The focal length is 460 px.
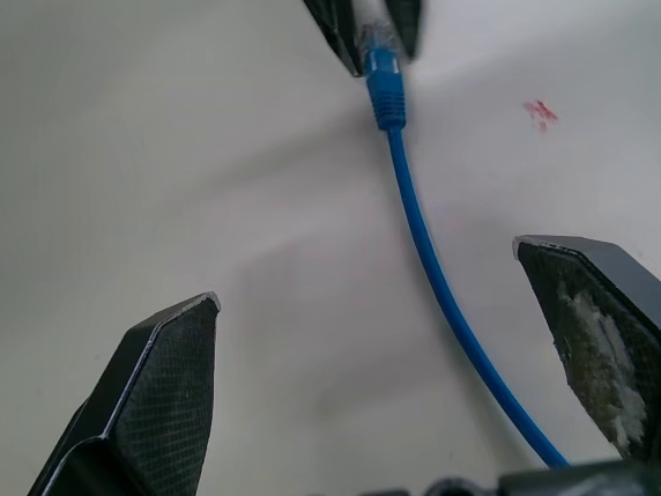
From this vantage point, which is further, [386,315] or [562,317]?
[386,315]

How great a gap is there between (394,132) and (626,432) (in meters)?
0.116

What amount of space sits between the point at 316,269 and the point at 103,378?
85 mm

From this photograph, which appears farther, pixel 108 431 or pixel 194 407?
pixel 194 407

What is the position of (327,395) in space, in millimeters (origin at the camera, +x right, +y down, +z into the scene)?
(-1, 42, 130)

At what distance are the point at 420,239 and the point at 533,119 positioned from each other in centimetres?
6.5

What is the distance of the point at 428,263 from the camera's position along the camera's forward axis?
144 millimetres

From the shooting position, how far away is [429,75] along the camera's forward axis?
0.172 metres

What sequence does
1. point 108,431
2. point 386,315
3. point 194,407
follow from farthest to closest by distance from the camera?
point 386,315
point 194,407
point 108,431

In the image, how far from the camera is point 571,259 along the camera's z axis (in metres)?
0.079

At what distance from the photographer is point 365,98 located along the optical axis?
0.550 feet

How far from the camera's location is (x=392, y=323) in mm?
137

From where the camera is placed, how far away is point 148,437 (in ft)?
0.217

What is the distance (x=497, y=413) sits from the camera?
127 mm

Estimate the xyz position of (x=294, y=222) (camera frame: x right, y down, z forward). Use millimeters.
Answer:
(-12, -8, 153)

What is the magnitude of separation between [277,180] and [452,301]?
71mm

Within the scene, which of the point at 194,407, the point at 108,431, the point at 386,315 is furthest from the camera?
the point at 386,315

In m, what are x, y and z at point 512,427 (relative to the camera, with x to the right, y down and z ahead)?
(0.051, 0.050, 0.128)

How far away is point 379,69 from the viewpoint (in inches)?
6.25

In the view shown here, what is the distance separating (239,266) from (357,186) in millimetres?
48

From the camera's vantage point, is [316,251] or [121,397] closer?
[121,397]

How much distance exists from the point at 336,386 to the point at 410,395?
0.069 feet

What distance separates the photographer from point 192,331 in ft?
0.290
